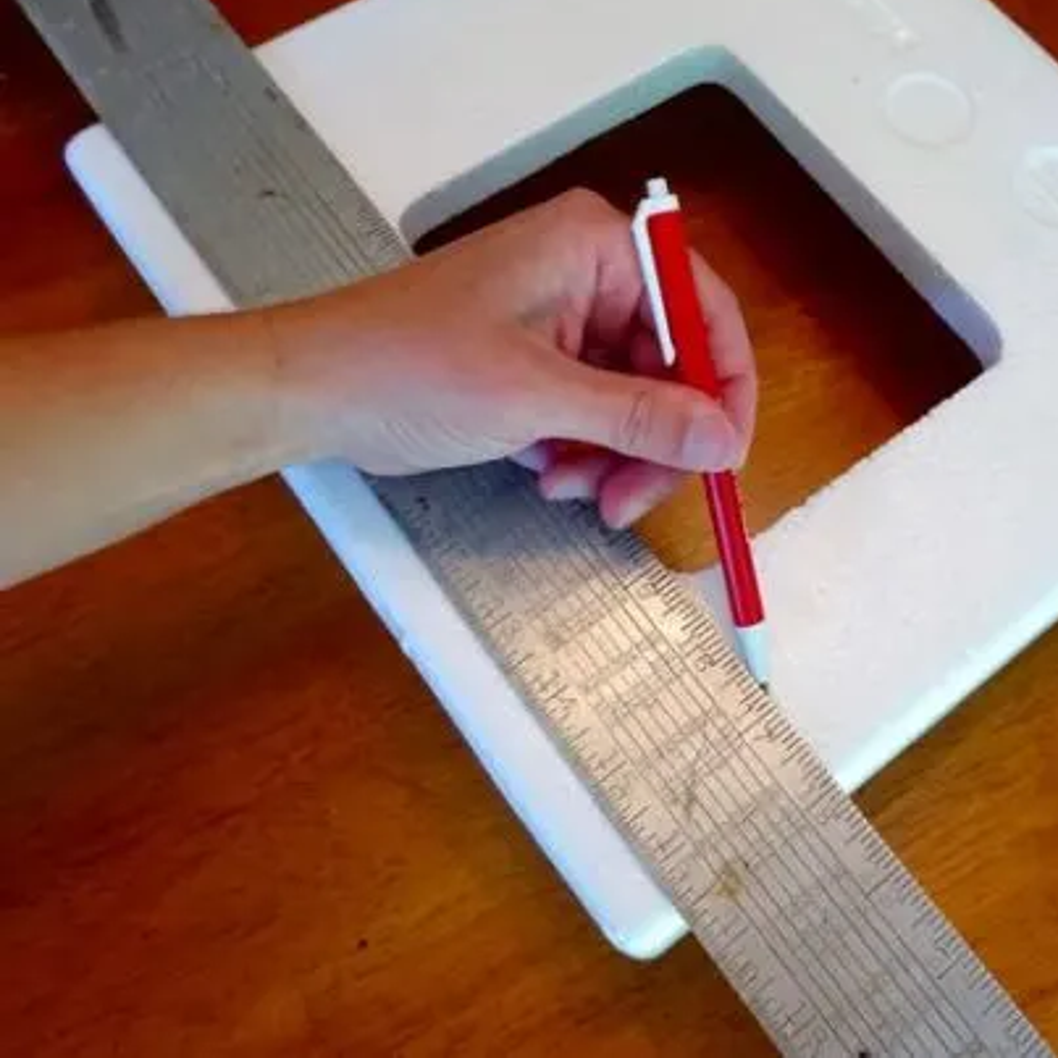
Determine the length of the pen clip. (in centimeters) Answer in a sentence.
Answer:
It measures roughly 4.7 cm.
What's the range from the camera to the red pen? (in centimeters) Tell me briefly.
Answer:
Roughly 67.9 cm from the viewpoint.
Quick question, how long is the red pen? (in centimeters) Answer in a sentence.
Answer:
I'd say 13.5 cm.
